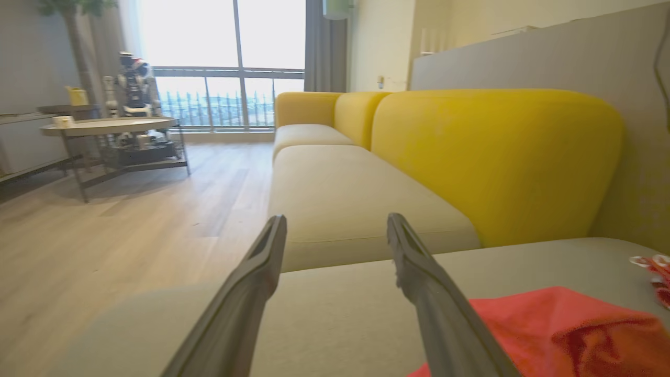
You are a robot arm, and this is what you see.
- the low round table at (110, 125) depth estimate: 1.40m
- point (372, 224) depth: 0.64m
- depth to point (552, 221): 0.61m
